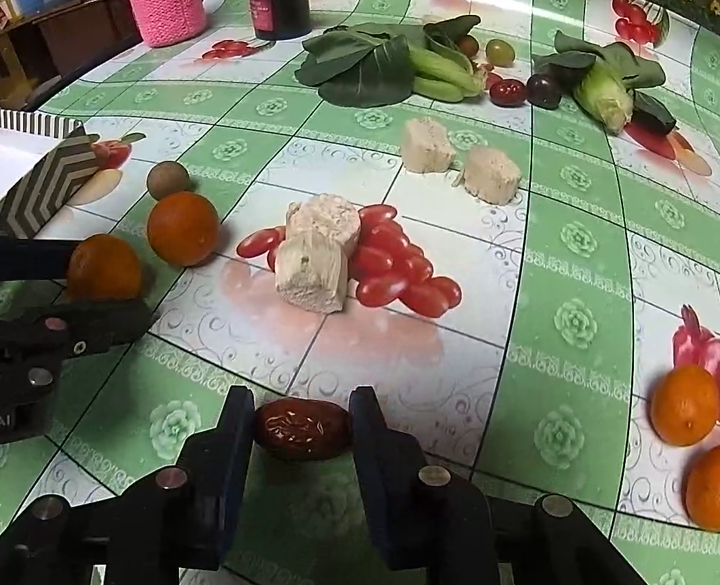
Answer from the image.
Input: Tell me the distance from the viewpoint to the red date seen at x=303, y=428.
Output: 10.7 cm
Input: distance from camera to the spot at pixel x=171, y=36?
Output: 35.2 cm
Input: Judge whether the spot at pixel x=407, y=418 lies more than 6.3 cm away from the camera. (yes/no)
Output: Yes
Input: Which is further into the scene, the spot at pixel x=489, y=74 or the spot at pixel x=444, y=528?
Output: The spot at pixel x=489, y=74
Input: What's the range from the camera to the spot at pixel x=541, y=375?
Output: 14.2 cm
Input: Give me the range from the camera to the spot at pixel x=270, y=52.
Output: 32.1 cm
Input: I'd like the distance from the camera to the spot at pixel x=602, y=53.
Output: 24.8 cm
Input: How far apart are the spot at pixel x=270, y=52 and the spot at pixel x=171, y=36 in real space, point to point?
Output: 13.7 cm
